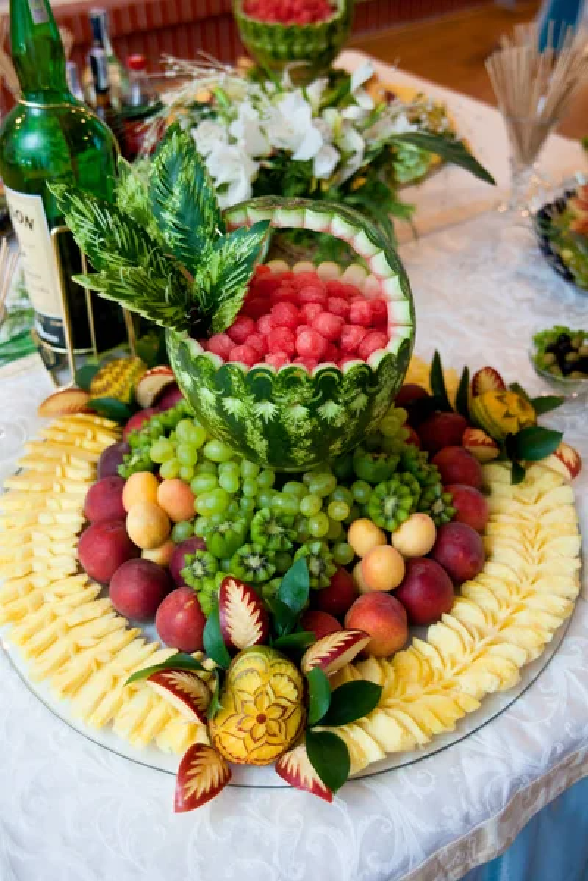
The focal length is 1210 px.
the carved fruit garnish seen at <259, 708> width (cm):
8
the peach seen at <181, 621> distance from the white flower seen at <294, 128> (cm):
79
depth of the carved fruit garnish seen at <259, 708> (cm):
112
